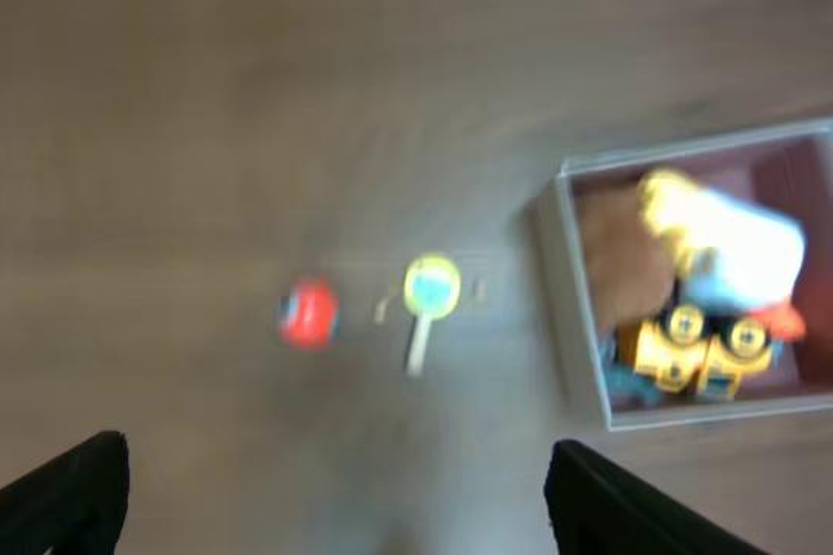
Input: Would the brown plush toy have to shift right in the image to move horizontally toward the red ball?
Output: no
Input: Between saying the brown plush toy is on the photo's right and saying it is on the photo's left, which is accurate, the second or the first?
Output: the first
